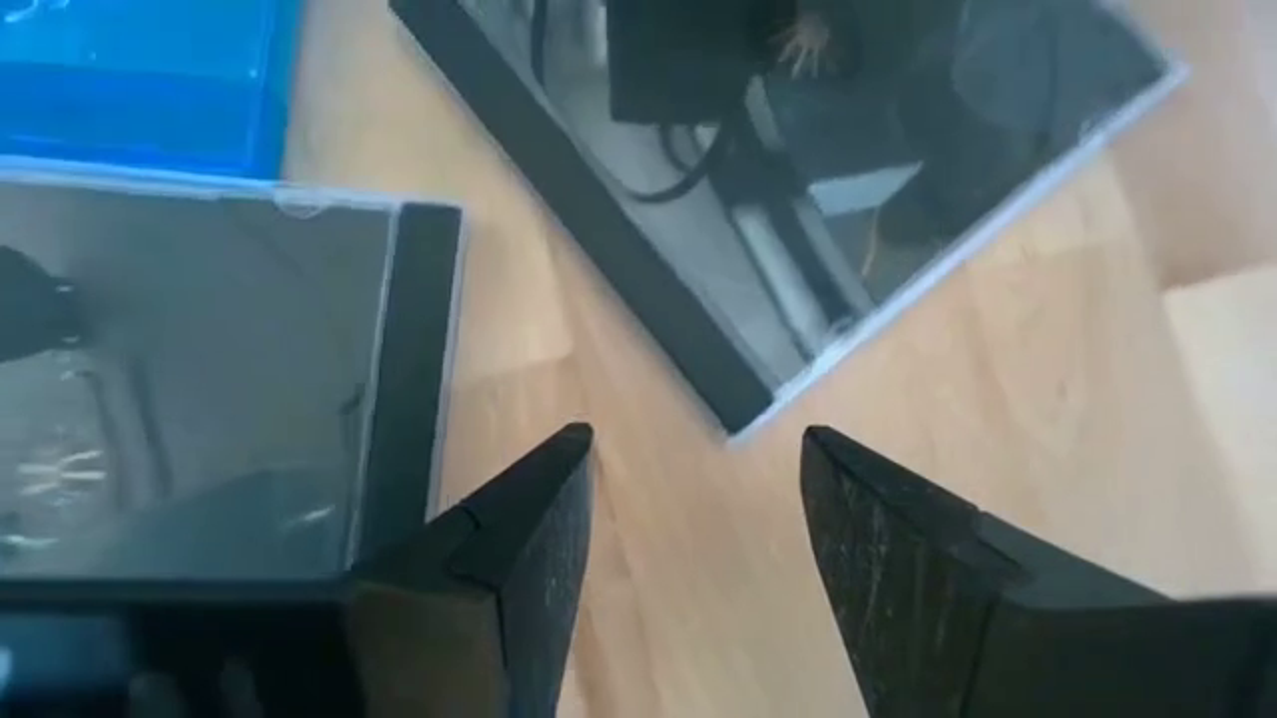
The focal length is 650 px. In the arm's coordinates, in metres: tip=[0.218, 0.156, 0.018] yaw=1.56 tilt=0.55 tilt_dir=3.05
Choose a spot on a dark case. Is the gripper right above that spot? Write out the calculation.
Dark case: pixel (799, 190)
Spot straight below the gripper: (676, 472)
Error right in the image ≈ 0.029 m
Error up in the image ≈ 0.065 m
Image right, in the arm's axes = (cos(yaw), sin(yaw)) = (cos(1.56), sin(1.56)) = (0.011, 1.000)
Image up, in the arm's axes = (-sin(yaw), cos(yaw)) = (-1.000, 0.011)
Move = error right × image right + error up × image up = 0.029 × (0.011, 1.000) + 0.065 × (-1.000, 0.011) = (-0.065, 0.030) m
Target = tip + move = (0.218, 0.156) + (-0.065, 0.030) = (0.153, 0.186) m
Distance to move = √((-0.065)² + 0.030²) = 0.072 m
Lined up (within 0.02 m)? 0.072 ≥ 0.02, so no
